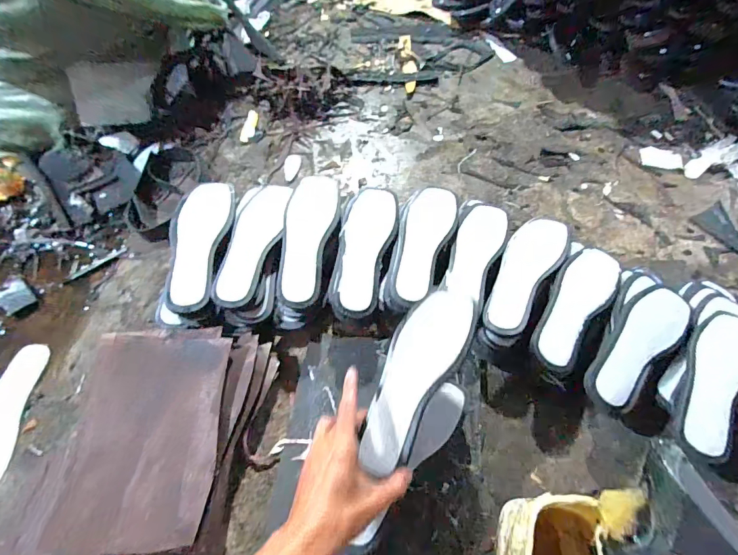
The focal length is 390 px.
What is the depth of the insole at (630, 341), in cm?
54.9
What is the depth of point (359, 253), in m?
0.60
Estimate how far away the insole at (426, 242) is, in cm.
62.2
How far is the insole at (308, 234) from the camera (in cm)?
61.3
